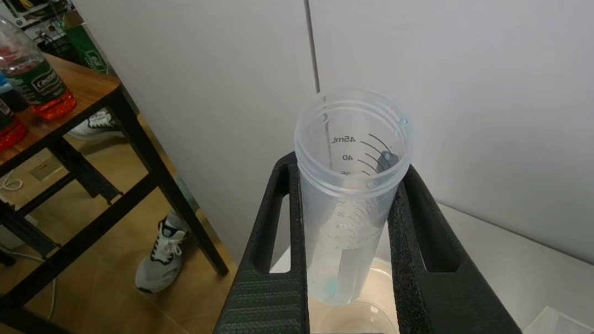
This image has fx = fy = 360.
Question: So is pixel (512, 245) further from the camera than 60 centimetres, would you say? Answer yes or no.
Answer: no

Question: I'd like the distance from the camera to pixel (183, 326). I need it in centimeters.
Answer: 108.9 centimetres

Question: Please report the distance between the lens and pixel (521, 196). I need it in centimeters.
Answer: 29.0 centimetres

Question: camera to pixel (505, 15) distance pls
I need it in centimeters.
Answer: 20.7 centimetres

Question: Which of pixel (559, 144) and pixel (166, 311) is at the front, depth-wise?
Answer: pixel (559, 144)

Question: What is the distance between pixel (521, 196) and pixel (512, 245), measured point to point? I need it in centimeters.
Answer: 5.5 centimetres

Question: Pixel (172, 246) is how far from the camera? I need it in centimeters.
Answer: 117.1 centimetres

